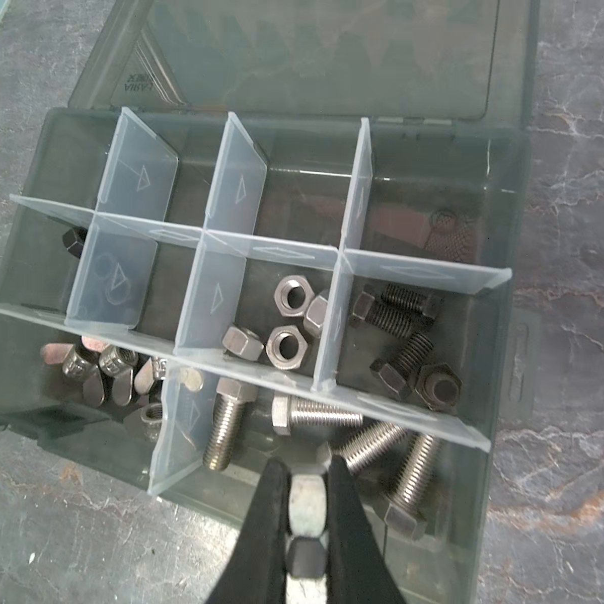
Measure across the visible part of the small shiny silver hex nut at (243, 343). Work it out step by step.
True size ~ 2.3 cm
Endpoints: (225, 334), (261, 352)
Apparent size = sqrt((261 - 225)**2 + (352 - 334)**2) = 40 px
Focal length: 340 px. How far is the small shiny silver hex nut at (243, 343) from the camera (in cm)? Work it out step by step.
Depth = focal length * true size / apparent size = 340 * 2.3 / 40 = 19.5 cm
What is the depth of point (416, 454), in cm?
17.1
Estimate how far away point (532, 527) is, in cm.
17.0
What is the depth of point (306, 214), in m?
0.23
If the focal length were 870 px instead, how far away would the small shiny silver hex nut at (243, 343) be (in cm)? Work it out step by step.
Depth = focal length * true size / apparent size = 870 * 2.3 / 40 = 50.0 cm
